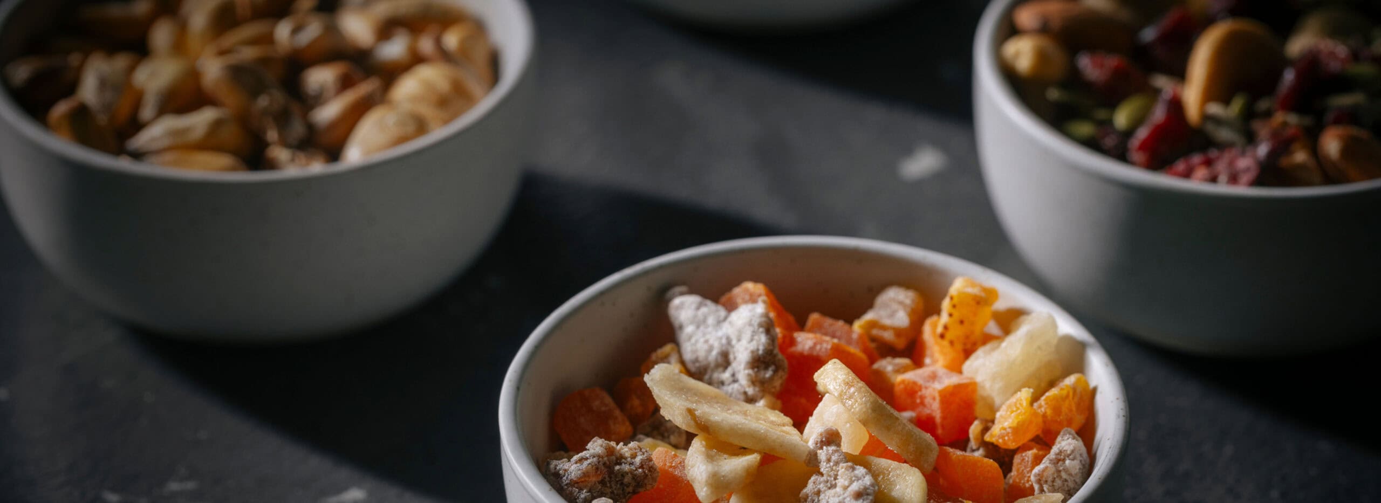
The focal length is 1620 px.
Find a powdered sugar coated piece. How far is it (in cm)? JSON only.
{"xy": [729, 347], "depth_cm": 29.8}
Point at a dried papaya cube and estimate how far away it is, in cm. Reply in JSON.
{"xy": [805, 368], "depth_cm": 30.3}
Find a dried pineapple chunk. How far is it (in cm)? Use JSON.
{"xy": [724, 415], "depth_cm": 27.2}
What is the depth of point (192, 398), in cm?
36.3
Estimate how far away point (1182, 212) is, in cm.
32.8
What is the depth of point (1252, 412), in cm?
35.3
